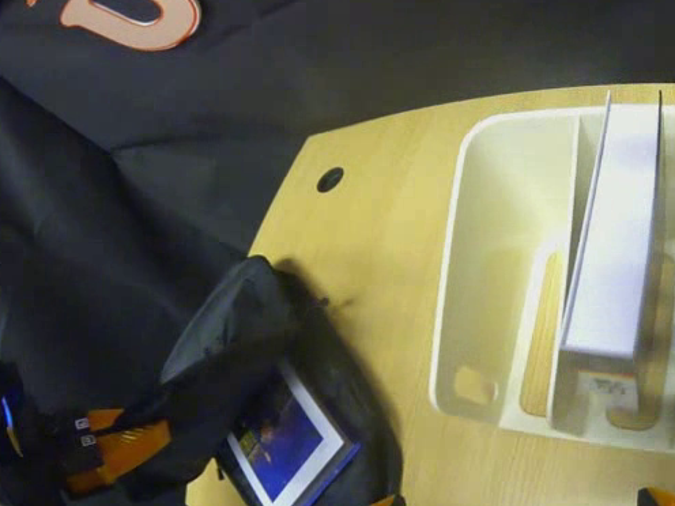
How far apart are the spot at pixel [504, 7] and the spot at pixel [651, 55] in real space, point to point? 17.7 centimeters
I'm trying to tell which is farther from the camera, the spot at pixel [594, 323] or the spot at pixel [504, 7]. the spot at pixel [504, 7]
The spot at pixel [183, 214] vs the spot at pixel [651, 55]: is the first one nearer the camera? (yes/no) no
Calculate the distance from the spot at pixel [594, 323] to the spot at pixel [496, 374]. 23.3 centimeters
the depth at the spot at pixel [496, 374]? 34.1 centimeters
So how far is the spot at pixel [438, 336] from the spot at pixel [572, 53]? 41.0 centimeters
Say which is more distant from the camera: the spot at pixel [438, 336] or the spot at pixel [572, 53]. the spot at pixel [572, 53]
